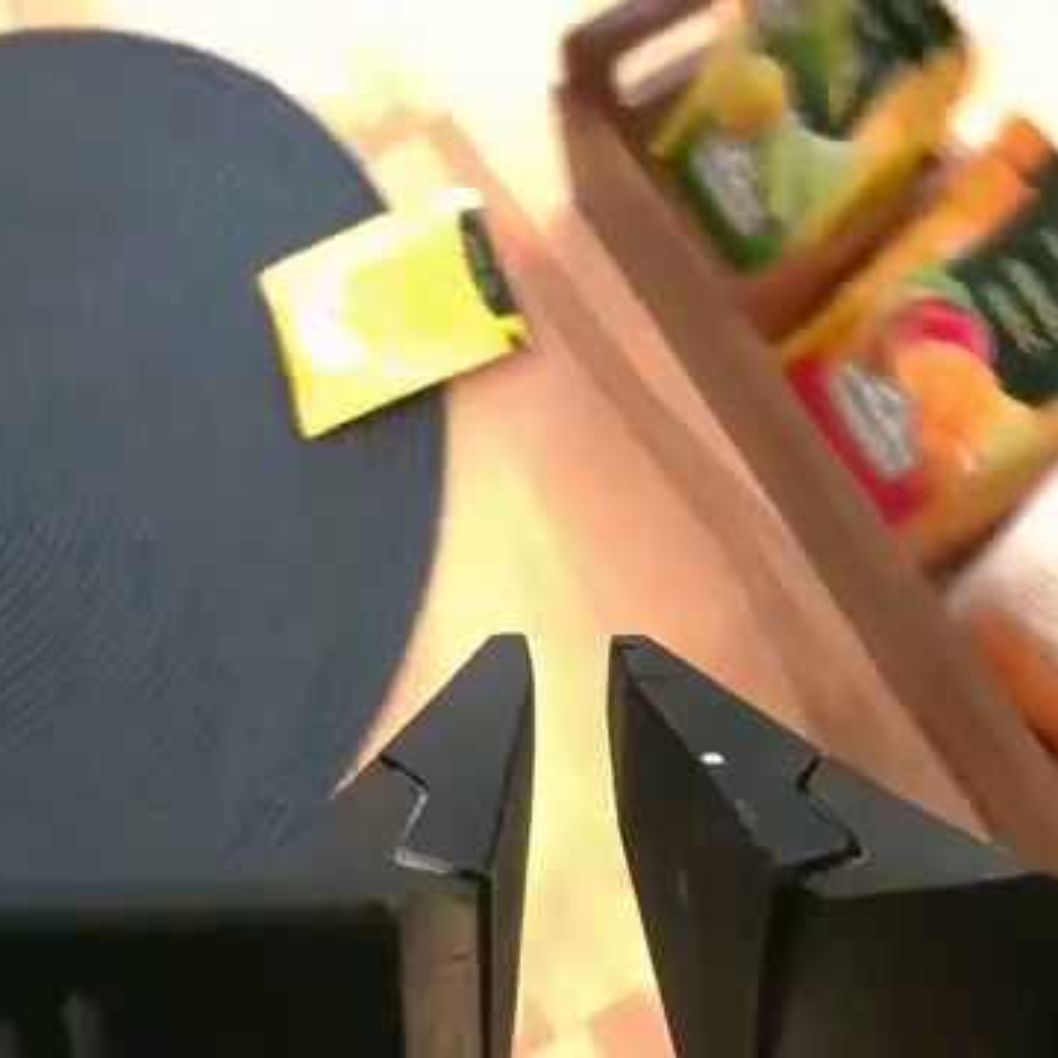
What gripper opening do I need for the packet at column 392, row 298?
Answer: The packet at column 392, row 298: about 0.075 m.
For the log: distance between the brown tray at column 706, row 304 and the packet at column 392, row 298?
Answer: roughly 0.103 m
Okay, the brown tray at column 706, row 304 versus the packet at column 392, row 298: which one's closer to the camera?
Answer: The brown tray is nearer.
